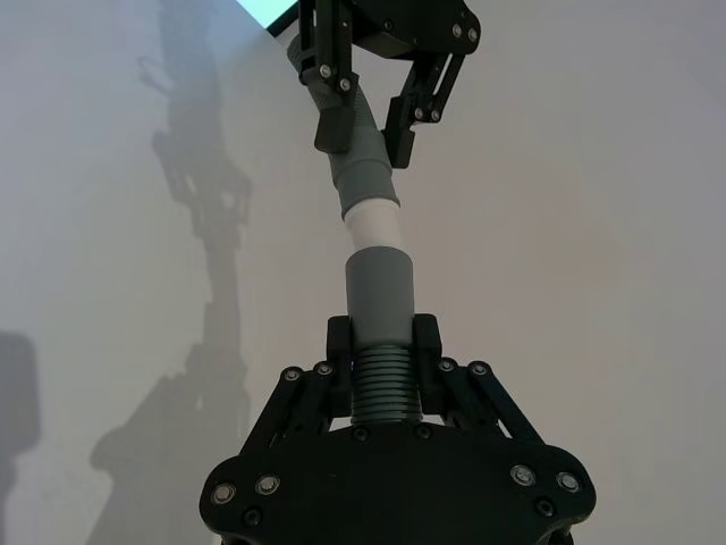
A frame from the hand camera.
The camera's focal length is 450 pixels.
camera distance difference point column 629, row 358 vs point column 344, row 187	0.299 metres
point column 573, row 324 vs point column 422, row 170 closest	Point column 573, row 324
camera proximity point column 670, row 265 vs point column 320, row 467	Point column 320, row 467
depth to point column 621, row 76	0.568 metres
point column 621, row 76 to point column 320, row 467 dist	0.646 metres
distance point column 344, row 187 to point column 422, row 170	0.495 metres
